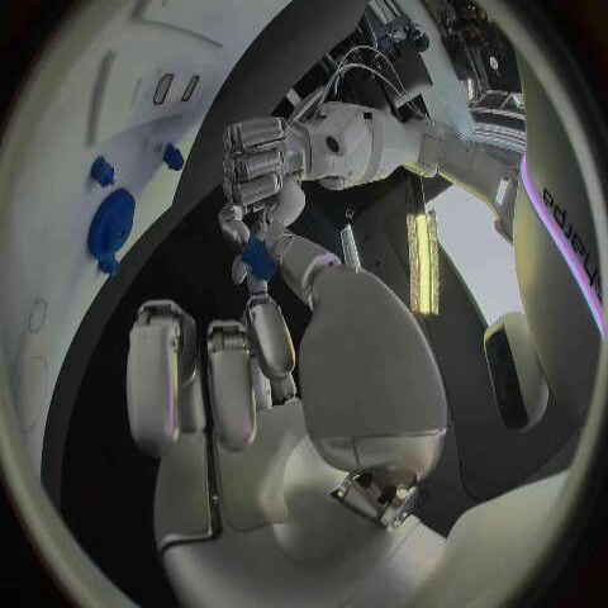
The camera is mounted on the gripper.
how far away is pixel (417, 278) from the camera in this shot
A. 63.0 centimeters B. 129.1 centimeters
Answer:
A
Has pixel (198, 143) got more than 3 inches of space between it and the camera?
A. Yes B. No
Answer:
A
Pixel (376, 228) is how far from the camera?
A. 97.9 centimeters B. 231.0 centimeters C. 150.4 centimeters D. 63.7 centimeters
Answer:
B
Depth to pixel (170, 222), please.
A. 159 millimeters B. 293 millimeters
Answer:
B
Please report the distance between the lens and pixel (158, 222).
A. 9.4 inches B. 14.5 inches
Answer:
A
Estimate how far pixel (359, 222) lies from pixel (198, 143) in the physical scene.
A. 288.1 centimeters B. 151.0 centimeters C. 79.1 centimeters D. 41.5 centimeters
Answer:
A
